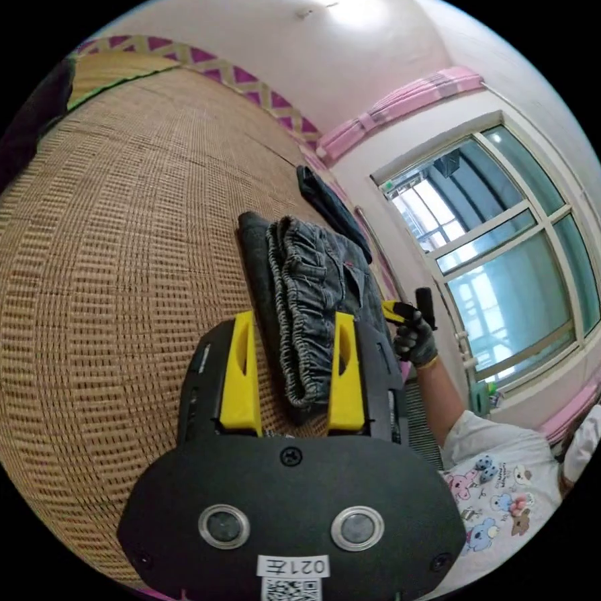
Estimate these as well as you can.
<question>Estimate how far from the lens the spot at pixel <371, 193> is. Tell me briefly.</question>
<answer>The camera is 160 centimetres from the spot at pixel <371, 193>.</answer>
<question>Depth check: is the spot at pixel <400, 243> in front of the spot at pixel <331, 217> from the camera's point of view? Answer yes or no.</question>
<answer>no</answer>
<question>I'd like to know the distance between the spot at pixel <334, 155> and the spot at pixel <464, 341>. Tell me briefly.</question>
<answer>226 centimetres</answer>
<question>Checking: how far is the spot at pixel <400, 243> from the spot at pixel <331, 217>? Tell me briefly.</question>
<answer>Just about 115 centimetres.</answer>
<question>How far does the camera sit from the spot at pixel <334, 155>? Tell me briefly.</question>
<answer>Somewhere near 176 centimetres.</answer>
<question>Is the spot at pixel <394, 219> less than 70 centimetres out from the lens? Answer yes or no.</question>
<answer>no</answer>
